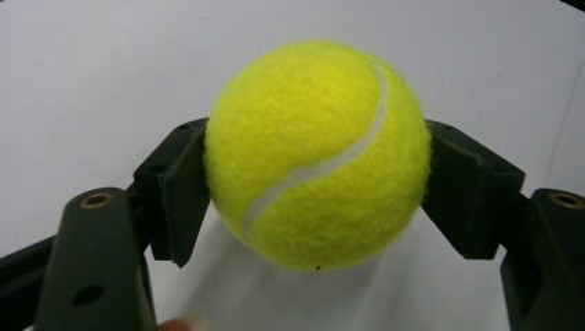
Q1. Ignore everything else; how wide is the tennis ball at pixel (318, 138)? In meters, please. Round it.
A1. 0.07 m

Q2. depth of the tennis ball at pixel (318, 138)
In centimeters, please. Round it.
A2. 7 cm

